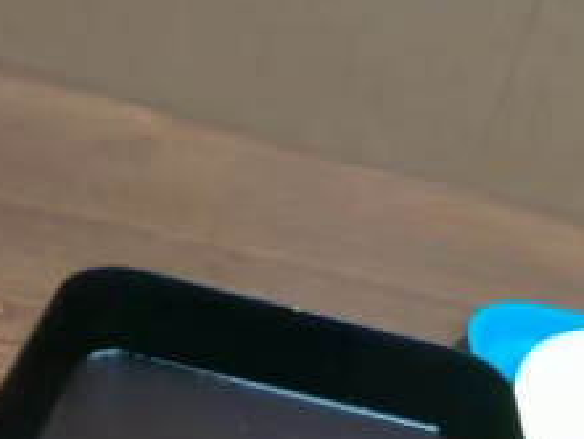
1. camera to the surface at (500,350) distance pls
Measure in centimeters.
~43.9 centimeters
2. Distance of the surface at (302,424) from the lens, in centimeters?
~35.6 centimeters
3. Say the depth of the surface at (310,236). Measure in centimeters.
~51.0 centimeters
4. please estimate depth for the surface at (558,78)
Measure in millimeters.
~598 millimeters
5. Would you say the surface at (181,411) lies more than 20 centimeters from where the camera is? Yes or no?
Yes
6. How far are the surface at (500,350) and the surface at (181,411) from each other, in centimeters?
~17.8 centimeters
